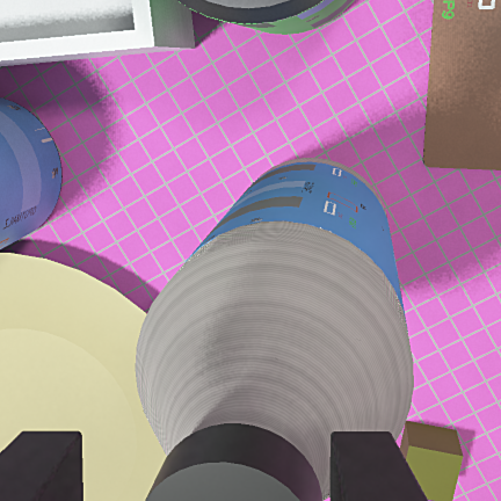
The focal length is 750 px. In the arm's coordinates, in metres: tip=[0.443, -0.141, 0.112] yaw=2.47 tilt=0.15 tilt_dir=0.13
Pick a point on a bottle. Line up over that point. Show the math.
Bottle: pixel (276, 341)
Where the gripper would land: (243, 376)
Gap right in the picture ~ 0.005 m
Gap up in the picture ~ 0.004 m
Picture right, in the arm's axes = (cos(yaw), sin(yaw)) = (cos(2.47), sin(2.47)) = (-0.783, 0.622)
Picture up, in the arm's axes = (-sin(yaw), cos(yaw)) = (-0.622, -0.783)
Move = gap right * picture right + gap up * picture up = 0.005 * (-0.783, 0.622) + 0.004 * (-0.622, -0.783) = (-0.006, 0.000) m
Goal = tip + move = (0.443, -0.141) + (-0.006, 0.000) = (0.437, -0.141) m
Distance to move = sqrt((-0.006)**2 + 0.000**2) = 0.006 m
Lined up already (within 0.02 m)? 0.006 < 0.02, so yes
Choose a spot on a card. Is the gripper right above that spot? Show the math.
Card: pixel (496, 62)
Where the gripper would land: (243, 376)
Gap right in the picture ~ 0.077 m
Gap up in the picture ~ 0.060 m
Picture right, in the arm's axes = (cos(yaw), sin(yaw)) = (cos(2.47), sin(2.47)) = (-0.783, 0.622)
Picture up, in the arm's axes = (-sin(yaw), cos(yaw)) = (-0.622, -0.783)
Move = gap right * picture right + gap up * picture up = 0.077 * (-0.783, 0.622) + 0.060 * (-0.622, -0.783) = (-0.098, 0.001) m
Goal = tip + move = (0.443, -0.141) + (-0.098, 0.001) = (0.345, -0.140) m
Distance to move = sqrt((-0.098)**2 + 0.001**2) = 0.098 m
Lined up (within 0.02 m)? 0.098 >= 0.02, so no
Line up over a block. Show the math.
Block: pixel (433, 458)
Where the gripper would land: (243, 376)
Gap right in the picture ~ 0.057 m
Gap up in the picture ~ -0.108 m
Picture right, in the arm's axes = (cos(yaw), sin(yaw)) = (cos(2.47), sin(2.47)) = (-0.783, 0.622)
Picture up, in the arm's axes = (-sin(yaw), cos(yaw)) = (-0.622, -0.783)
Move = gap right * picture right + gap up * picture up = 0.057 * (-0.783, 0.622) + (-0.108) * (-0.622, -0.783) = (0.023, 0.120) m
Goal = tip + move = (0.443, -0.141) + (0.023, 0.120) = (0.466, -0.021) m
Distance to move = sqrt(0.023**2 + 0.120**2) = 0.122 m
Lined up already (within 0.02 m)? 0.122 >= 0.02, so no
